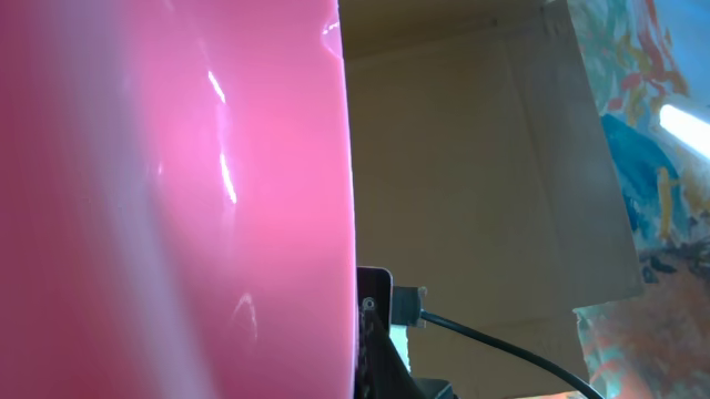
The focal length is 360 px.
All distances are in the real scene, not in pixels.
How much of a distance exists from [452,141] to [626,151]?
6.226ft

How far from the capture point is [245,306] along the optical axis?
0.200ft

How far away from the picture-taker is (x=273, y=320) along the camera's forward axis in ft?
0.197

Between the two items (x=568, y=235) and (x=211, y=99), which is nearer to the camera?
(x=211, y=99)

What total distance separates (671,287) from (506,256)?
1.950 m

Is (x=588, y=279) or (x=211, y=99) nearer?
(x=211, y=99)

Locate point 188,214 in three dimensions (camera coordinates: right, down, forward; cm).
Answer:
(-3.0, 0.2, 6.5)

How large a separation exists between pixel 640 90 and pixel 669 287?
3.737ft

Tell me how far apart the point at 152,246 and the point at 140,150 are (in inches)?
0.68

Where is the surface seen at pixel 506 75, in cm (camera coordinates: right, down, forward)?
(31.9, -26.4, 75.8)

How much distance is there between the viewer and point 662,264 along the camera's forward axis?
199.8 cm

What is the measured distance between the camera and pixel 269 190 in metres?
0.065

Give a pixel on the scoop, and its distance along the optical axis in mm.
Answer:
(166, 200), 64 mm

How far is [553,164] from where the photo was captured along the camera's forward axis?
73.5 centimetres

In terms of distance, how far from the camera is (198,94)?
65 mm

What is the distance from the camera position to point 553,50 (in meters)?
0.752

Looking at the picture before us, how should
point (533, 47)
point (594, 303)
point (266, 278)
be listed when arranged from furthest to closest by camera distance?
1. point (533, 47)
2. point (594, 303)
3. point (266, 278)

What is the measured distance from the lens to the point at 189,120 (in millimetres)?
65
